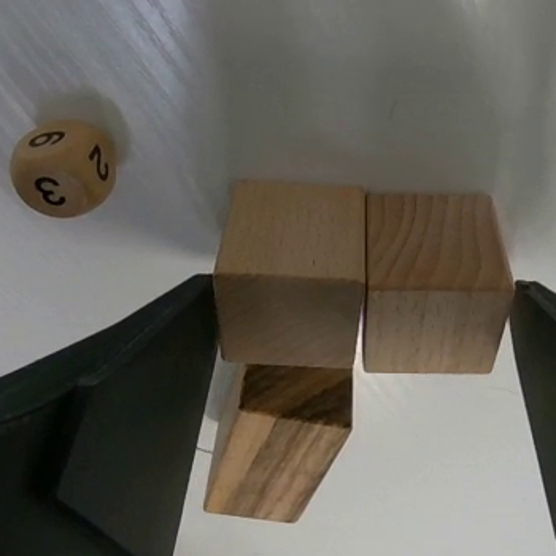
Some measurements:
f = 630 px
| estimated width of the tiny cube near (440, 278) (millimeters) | 29 |
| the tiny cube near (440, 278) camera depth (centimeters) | 13 |
